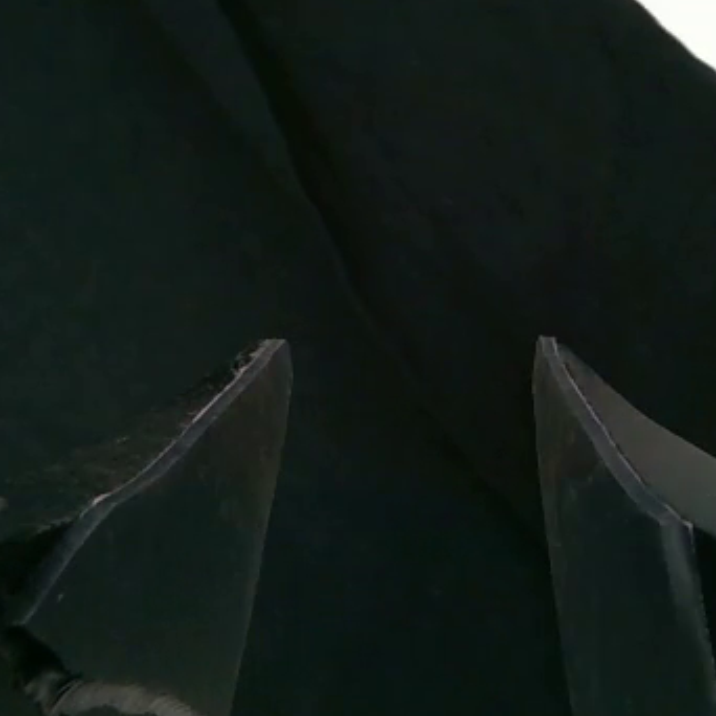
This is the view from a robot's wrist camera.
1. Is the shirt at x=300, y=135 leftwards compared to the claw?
Yep
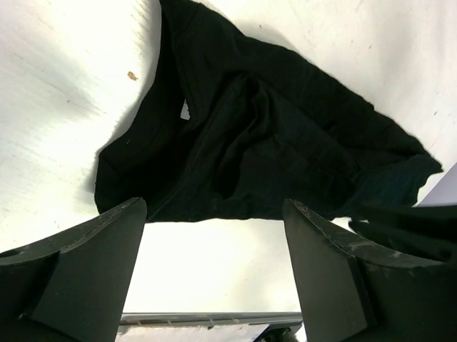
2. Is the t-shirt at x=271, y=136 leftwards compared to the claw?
Nope
